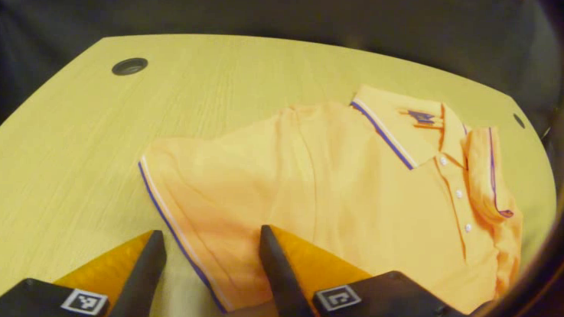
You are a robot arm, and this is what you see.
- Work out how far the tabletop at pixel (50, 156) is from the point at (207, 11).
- 0.378 m
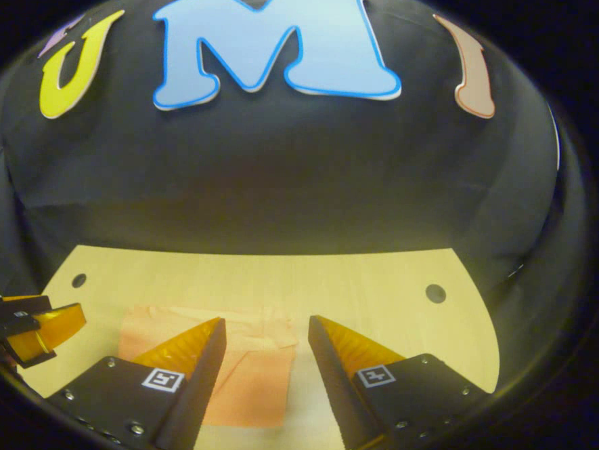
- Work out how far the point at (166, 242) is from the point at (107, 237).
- 0.205 m
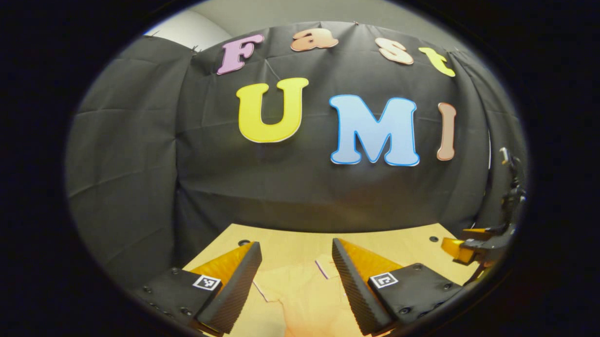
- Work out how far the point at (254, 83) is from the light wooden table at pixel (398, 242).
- 1.104 m
